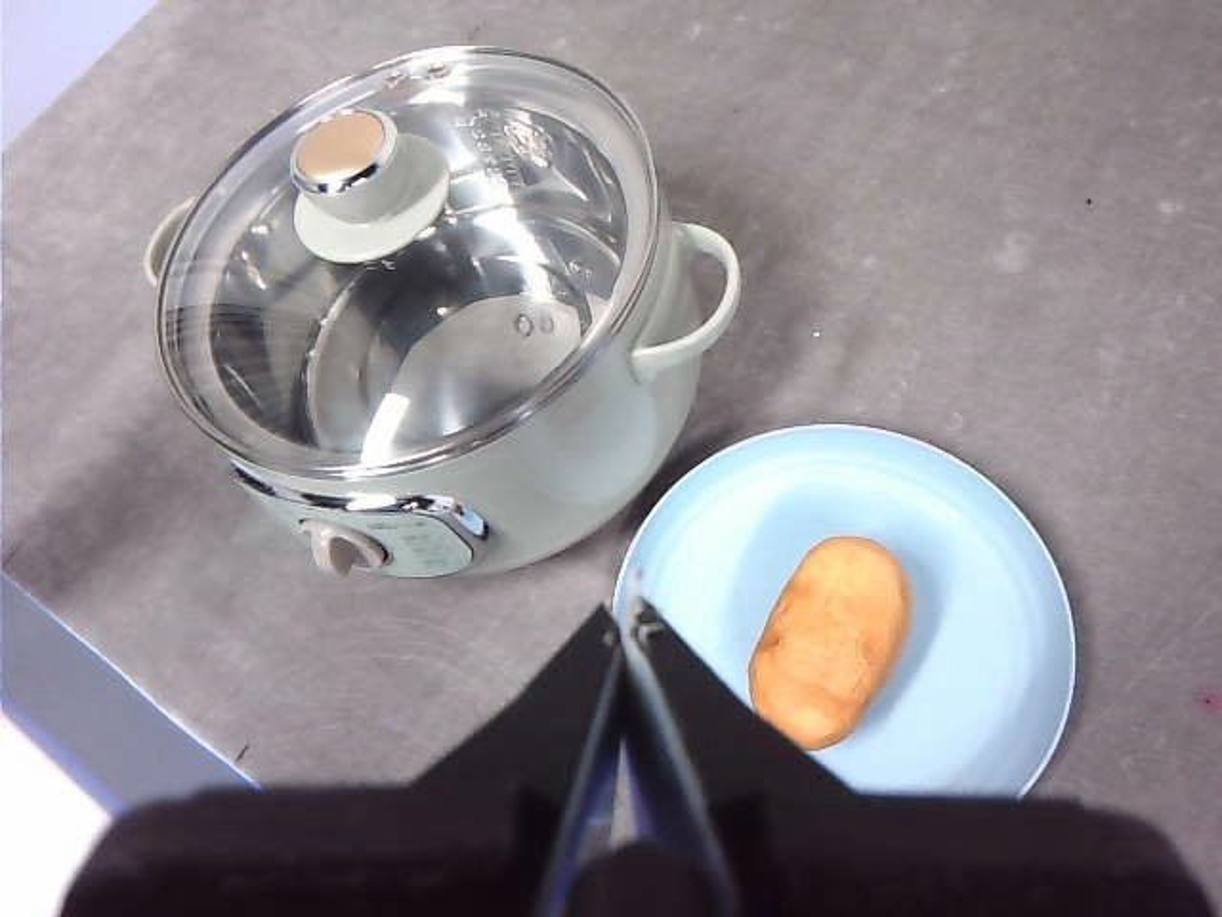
From the camera's viewpoint, on which side of the lid is the potato not located: right or left? -> left
True or false: from the camera, it is false that the lid is right of the potato? -> true
Reading the picture upward from its lower edge, which comes last, the potato or the lid? -> the lid
